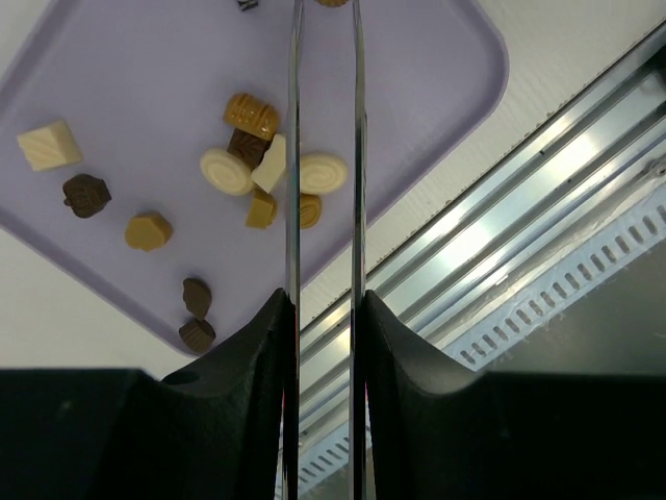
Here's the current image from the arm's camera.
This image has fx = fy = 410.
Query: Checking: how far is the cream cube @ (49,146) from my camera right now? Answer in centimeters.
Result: 24.7
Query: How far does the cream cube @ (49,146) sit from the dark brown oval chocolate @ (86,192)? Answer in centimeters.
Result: 3.3
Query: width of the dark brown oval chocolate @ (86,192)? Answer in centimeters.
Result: 2.6
